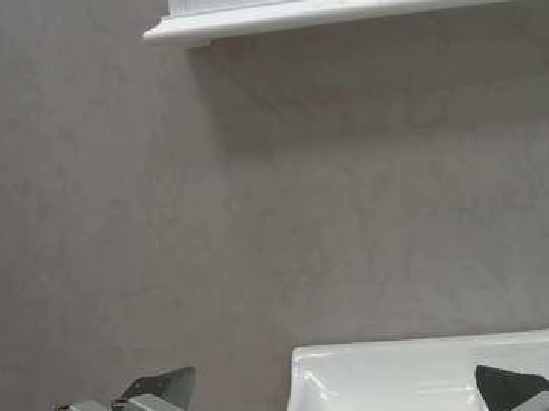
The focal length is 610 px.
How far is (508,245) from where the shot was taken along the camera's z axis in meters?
0.67

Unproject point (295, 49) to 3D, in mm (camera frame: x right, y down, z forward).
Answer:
(24, -168, 656)

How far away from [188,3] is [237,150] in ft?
0.58

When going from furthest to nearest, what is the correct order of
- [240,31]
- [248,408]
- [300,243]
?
[248,408] > [300,243] > [240,31]

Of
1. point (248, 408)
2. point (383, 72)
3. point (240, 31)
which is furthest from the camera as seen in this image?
point (248, 408)

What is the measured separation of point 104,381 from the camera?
787 millimetres

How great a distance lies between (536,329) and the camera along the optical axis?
0.68 m

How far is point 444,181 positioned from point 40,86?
1.552 feet

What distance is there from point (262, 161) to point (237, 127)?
0.152 ft

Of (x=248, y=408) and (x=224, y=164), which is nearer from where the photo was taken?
(x=224, y=164)

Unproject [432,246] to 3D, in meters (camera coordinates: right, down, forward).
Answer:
(0.182, 0.048, 0.681)

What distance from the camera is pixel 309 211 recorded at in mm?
694

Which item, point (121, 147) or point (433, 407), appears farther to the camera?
point (121, 147)

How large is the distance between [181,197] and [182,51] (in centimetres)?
16.7

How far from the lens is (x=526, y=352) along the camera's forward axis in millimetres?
666

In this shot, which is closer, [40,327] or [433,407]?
[433,407]

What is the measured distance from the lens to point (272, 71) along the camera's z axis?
66.5cm

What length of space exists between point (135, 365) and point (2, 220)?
24.5 cm

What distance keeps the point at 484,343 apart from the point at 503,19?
35.8 centimetres

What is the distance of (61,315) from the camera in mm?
773

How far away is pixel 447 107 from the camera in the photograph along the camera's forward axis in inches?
25.38

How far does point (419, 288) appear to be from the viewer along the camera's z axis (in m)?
0.69

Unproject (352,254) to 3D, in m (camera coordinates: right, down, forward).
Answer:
(0.092, 0.057, 0.697)
